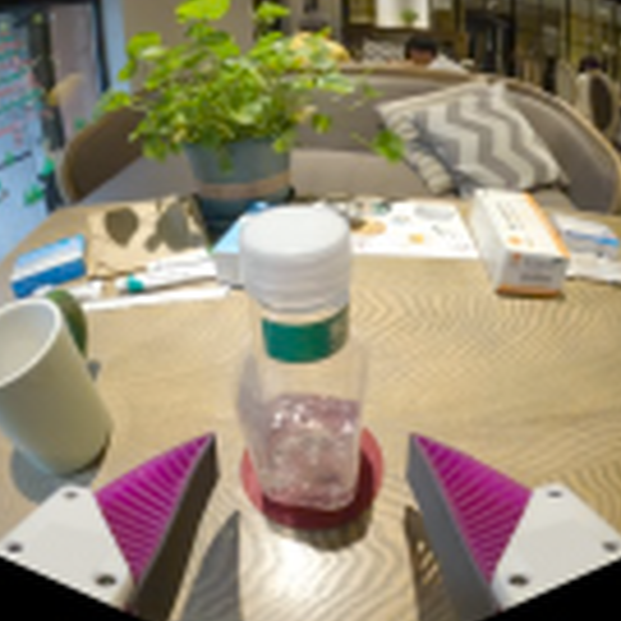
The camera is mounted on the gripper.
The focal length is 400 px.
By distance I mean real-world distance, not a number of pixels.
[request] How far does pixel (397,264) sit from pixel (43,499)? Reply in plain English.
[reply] It's about 0.392 meters.
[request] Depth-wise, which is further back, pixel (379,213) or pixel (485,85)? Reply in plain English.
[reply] Pixel (485,85) is deeper.
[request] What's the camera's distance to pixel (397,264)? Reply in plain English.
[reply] Looks like 0.418 meters.
